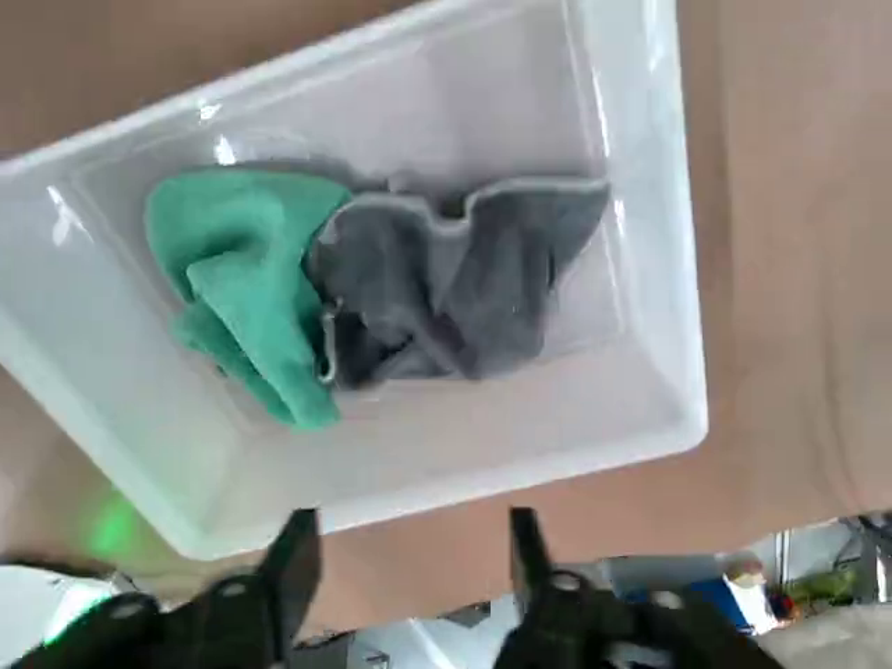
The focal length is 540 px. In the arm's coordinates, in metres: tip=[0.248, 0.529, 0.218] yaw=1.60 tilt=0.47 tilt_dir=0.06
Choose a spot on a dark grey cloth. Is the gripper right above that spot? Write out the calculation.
Dark grey cloth: at (438, 296)
Spot straight below the gripper: (428, 262)
Offset right in the picture ≈ 0.005 m
Offset up in the picture ≈ -0.019 m
Picture right, in the arm's axes = (cos(yaw), sin(yaw)) = (cos(1.60), sin(1.60)) = (-0.029, 1.000)
Picture up, in the arm's axes = (-sin(yaw), cos(yaw)) = (-1.000, -0.029)
Move = offset right × picture right + offset up × picture up = 0.005 × (-0.029, 1.000) + (-0.019) × (-1.000, -0.029) = (0.019, 0.006) m
Target = tip + move = (0.248, 0.529) + (0.019, 0.006) = (0.267, 0.535) m
Distance to move = √(0.019² + 0.006²) = 0.01992 m
Lined up (within 0.02 m)? 0.01992 < 0.02, so yes
